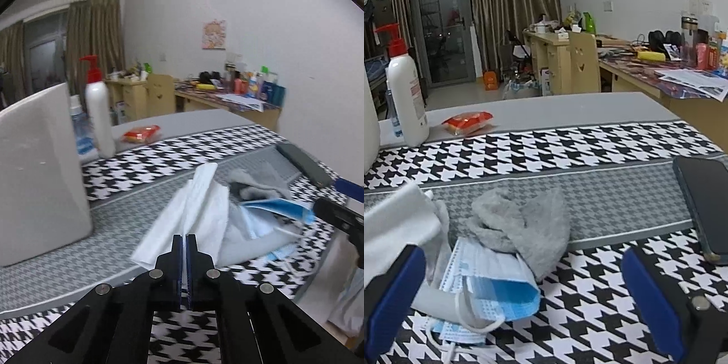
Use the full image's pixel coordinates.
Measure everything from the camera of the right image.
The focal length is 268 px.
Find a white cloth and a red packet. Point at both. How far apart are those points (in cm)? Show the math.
White cloth: pixel (388, 231), depth ~ 18.1 cm
Red packet: pixel (467, 122), depth ~ 40.4 cm
Difference in the image plane ~ 12.5 cm
Depth difference = 40.4 - 18.1 = 22.3 cm
Total distance = sqrt(difference in the image plane**2 + depth difference**2) = sqrt(12.5**2 + 22.3**2) = 25.6 cm
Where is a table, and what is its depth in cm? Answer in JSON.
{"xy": [566, 104], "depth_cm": 49.9}
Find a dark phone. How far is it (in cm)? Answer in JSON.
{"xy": [718, 209], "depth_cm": 20.8}
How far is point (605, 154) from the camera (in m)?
0.335
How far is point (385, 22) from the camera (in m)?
2.750
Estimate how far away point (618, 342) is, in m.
0.140
